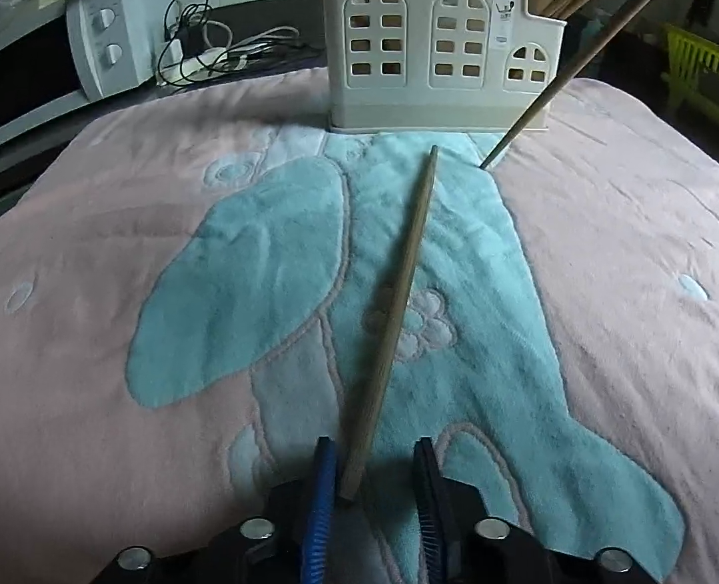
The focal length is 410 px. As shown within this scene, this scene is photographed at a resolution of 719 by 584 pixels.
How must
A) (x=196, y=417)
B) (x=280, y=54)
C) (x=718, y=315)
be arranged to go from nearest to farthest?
1. (x=196, y=417)
2. (x=718, y=315)
3. (x=280, y=54)

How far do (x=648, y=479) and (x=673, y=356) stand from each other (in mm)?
67

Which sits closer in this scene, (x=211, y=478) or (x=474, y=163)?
(x=211, y=478)

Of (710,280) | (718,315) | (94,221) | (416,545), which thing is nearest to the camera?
(416,545)

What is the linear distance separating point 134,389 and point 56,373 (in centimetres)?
5.1

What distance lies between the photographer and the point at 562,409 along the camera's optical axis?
0.132m

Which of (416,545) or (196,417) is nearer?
(416,545)

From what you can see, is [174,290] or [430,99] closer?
[174,290]

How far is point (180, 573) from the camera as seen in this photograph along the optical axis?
58mm

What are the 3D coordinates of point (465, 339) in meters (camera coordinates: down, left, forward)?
(0.018, -0.042, 0.157)

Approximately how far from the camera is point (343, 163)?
26.8 centimetres

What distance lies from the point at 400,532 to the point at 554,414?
0.070 meters

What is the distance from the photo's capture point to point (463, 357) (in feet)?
0.495

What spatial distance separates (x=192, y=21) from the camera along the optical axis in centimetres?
64.1

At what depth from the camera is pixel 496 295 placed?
0.569ft

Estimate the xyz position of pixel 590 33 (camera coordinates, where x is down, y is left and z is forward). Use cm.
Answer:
(-69.0, -56.9, 77.8)

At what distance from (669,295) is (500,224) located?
0.102 meters

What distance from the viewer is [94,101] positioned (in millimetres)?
596

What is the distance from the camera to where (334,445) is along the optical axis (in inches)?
4.59

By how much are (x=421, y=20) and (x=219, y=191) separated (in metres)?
0.186

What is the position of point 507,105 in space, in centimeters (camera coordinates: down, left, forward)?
(-15.8, -11.9, 30.1)

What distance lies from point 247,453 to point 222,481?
0.043 feet

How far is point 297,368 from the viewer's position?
150 mm
